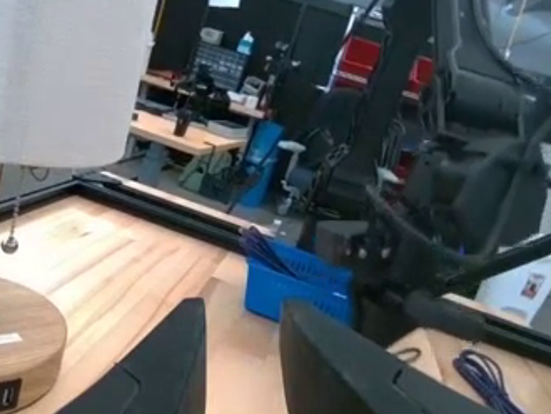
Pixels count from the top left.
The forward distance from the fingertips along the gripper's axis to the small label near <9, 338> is 22.7 centimetres.
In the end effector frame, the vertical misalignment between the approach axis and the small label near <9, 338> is 14.0 centimetres down.
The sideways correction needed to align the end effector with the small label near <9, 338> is 14.0 centimetres to the left.
